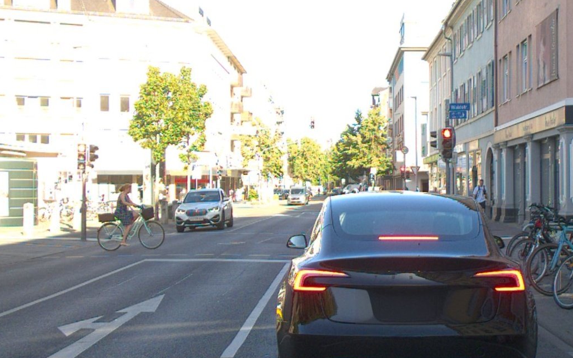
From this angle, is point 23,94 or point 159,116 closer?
point 159,116

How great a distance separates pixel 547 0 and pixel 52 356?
2468 cm

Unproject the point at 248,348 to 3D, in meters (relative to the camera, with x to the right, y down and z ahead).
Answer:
(-0.36, 1.53, 8.57)

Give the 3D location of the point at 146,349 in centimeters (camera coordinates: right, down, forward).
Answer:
(-131, 153, 860)

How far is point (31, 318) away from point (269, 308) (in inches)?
111

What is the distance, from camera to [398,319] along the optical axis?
564cm

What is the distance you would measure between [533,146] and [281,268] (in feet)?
57.7

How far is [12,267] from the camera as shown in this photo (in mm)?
19854

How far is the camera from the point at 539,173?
104ft

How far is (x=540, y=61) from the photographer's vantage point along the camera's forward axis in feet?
99.2

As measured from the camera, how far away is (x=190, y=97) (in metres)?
54.3

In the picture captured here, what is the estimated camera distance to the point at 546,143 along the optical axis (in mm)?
31627

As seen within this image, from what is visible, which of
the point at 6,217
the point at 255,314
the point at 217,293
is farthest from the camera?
the point at 6,217

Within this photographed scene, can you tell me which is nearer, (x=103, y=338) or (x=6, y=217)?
(x=103, y=338)

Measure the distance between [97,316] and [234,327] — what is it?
205cm

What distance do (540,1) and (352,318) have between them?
26.9 m

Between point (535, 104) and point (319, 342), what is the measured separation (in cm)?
2715

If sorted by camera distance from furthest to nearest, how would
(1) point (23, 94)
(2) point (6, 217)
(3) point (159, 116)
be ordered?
1. (1) point (23, 94)
2. (3) point (159, 116)
3. (2) point (6, 217)

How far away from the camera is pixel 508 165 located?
36.7m

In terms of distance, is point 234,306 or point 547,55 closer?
point 234,306

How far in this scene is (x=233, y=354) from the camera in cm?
838

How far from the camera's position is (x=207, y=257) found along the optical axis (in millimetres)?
19952

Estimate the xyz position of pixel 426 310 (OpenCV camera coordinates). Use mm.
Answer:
(887, 795, 5616)
